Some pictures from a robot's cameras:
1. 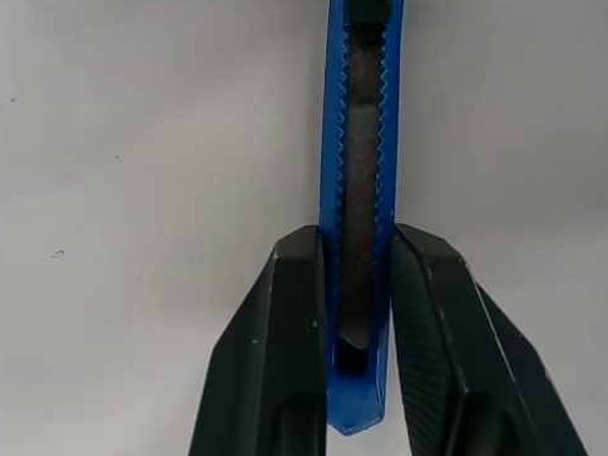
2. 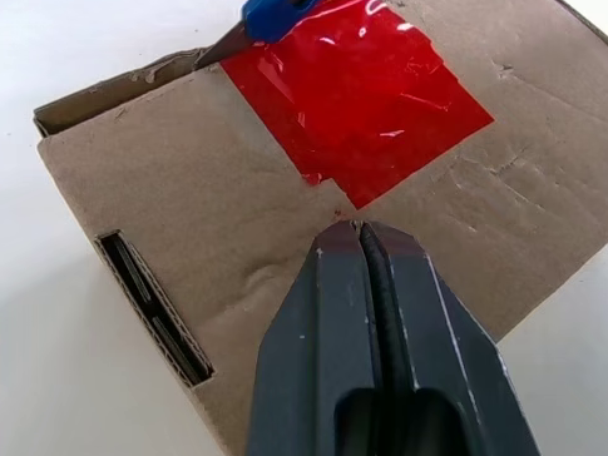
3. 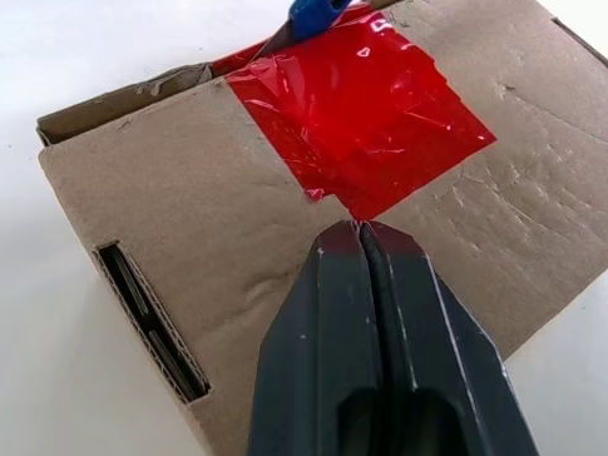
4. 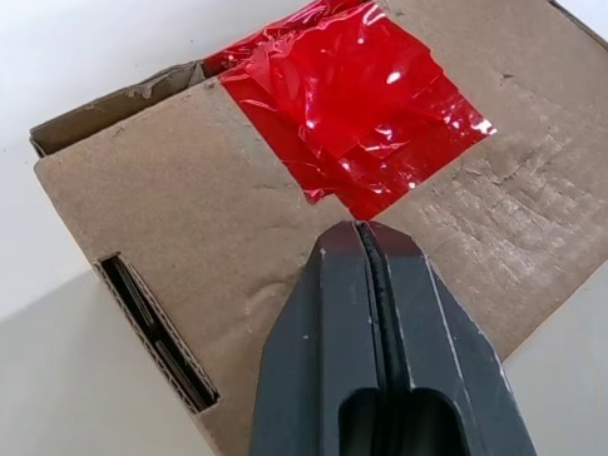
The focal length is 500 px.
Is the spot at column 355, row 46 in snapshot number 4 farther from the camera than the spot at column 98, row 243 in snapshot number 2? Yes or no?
yes
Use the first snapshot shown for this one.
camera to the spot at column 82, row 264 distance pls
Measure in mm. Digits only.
113
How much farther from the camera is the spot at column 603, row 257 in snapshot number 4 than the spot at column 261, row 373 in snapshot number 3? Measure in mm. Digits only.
49
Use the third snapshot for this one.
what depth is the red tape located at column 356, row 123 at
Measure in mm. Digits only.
122
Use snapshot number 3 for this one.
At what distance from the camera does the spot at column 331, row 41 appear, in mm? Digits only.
134
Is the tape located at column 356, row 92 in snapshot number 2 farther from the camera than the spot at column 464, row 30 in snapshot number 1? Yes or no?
yes
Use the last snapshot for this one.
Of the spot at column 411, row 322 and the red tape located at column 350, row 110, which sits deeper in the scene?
red tape located at column 350, row 110
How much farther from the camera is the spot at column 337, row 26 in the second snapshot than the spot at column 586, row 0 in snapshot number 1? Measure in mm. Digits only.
30
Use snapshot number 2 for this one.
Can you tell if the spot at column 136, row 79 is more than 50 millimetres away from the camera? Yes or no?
yes
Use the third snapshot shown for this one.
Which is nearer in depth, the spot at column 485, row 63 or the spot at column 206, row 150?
spot at column 206, row 150
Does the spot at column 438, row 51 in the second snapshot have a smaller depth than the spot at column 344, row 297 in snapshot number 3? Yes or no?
no
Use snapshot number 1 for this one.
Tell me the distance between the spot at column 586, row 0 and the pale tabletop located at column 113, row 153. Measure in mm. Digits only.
107
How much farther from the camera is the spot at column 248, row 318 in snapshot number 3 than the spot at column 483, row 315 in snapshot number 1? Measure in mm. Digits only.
28
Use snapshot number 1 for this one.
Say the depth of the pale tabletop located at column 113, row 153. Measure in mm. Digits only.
110
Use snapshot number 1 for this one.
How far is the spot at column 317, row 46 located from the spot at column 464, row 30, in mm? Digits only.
31
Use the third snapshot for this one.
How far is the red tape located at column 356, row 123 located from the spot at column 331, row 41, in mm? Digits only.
29
